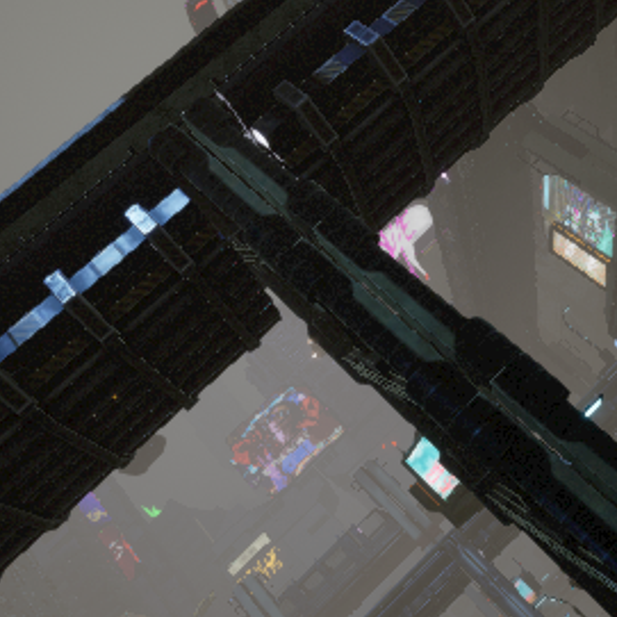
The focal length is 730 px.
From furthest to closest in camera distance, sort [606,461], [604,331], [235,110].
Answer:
[604,331] → [235,110] → [606,461]

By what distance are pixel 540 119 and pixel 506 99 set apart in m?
24.3

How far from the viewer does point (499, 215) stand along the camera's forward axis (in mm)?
42682

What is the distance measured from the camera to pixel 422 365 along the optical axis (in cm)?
773

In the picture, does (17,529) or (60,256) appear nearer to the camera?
(60,256)

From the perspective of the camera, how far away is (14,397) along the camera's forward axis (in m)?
9.50

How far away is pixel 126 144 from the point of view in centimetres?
1050

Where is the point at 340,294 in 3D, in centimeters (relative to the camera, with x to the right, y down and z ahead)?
(40, -14, 847)

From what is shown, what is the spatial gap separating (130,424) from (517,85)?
8.28 m

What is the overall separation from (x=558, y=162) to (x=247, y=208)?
92.6ft

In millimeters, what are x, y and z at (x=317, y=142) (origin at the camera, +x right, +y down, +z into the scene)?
(175, -2243, 10180)

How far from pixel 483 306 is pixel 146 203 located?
140 feet

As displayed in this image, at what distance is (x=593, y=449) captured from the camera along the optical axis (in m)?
6.75

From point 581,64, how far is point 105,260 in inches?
1486

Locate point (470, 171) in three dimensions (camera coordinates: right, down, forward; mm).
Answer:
(8599, -7063, 37969)

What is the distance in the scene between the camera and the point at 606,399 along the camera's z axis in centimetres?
3641

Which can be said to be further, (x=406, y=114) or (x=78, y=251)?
(x=406, y=114)

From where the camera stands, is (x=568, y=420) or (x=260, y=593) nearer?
(x=568, y=420)

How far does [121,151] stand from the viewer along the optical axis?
10528mm

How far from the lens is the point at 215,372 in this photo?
11.5 meters

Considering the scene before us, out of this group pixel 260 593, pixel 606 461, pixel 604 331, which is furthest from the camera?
pixel 604 331

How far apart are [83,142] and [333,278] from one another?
156 inches

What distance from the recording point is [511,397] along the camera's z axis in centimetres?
724
